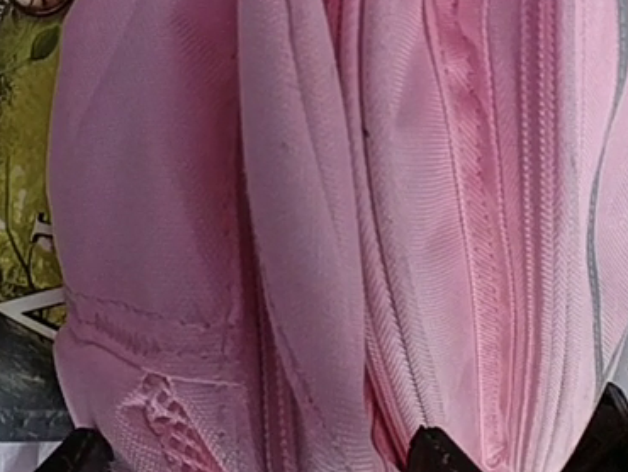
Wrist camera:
- Camera-to-point [229, 21] range in m? Use a full sentence.
- The scene depth at point [229, 21] is 0.083 meters.
- Compare point [53, 258] with point [140, 107]: which one is closer to the camera? Use a full sentence.
- Depth-wise, of point [53, 258] and point [140, 107], the nearer is point [140, 107].
- Has point [102, 245] got more than 0.2 meters of space between it and the camera? Write 1 for yes and 0 for no.
- 0
